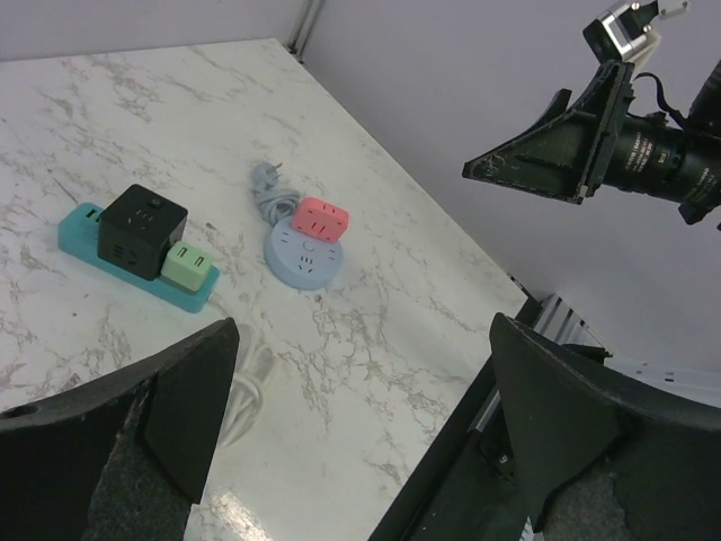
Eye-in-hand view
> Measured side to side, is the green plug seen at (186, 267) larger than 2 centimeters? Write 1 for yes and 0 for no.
1
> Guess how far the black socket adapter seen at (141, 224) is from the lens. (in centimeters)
Along the camera's viewing axis, the black socket adapter seen at (141, 224) is 40.7 centimeters out.
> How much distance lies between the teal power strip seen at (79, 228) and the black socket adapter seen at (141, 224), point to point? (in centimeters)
The estimated distance from the black socket adapter seen at (141, 224) to the teal power strip seen at (79, 228) is 8.7 centimeters.
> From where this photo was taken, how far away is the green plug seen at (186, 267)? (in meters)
In camera coordinates, the green plug seen at (186, 267) has a depth of 0.425 meters.
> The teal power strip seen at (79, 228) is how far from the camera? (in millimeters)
In camera coordinates, the teal power strip seen at (79, 228) has a depth of 440 millimeters.
